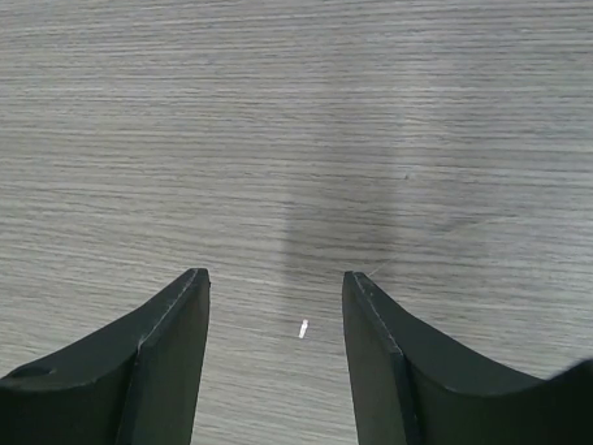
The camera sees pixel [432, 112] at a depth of 0.205 m.
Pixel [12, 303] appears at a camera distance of 0.263 m.
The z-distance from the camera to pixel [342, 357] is 0.222 m.
